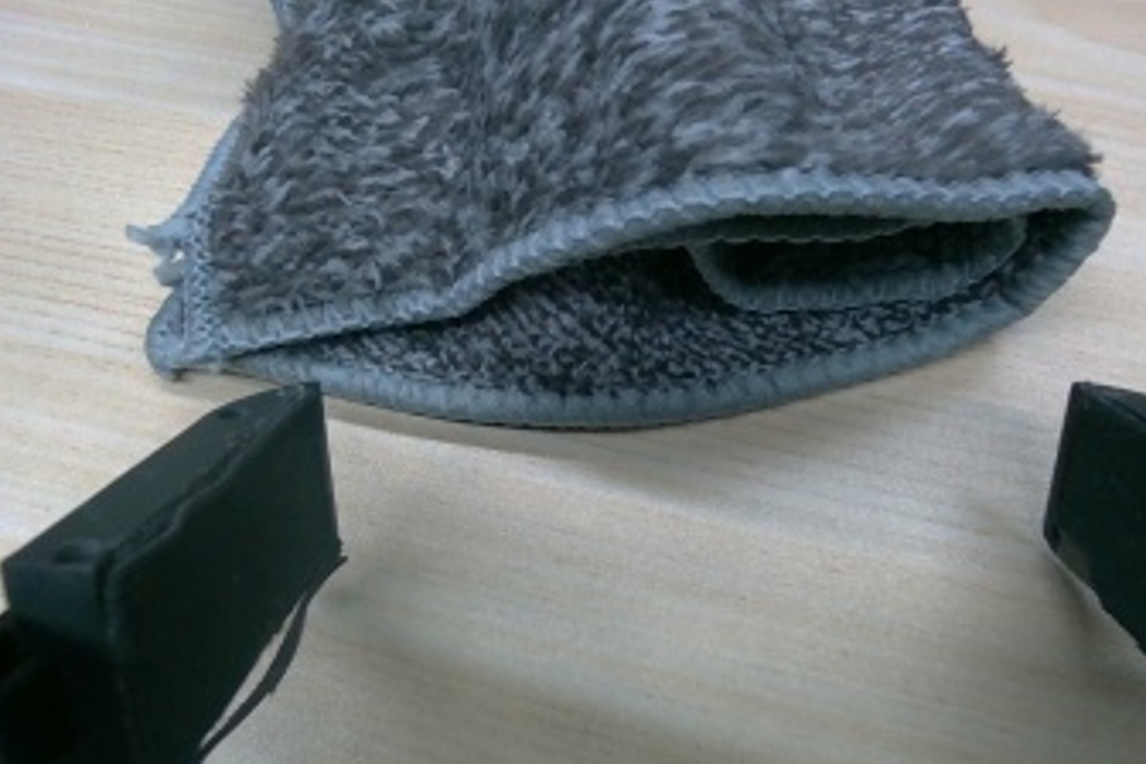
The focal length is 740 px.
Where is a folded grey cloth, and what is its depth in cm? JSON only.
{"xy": [636, 168], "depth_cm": 7.8}
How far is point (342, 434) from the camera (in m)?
0.108
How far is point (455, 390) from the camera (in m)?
0.103
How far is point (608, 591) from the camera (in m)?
0.096
